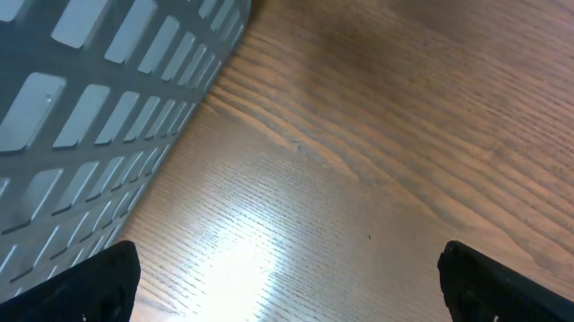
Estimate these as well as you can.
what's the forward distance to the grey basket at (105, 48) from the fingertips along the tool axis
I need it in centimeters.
3.7

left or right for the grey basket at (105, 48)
left

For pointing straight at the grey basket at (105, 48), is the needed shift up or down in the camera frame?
up

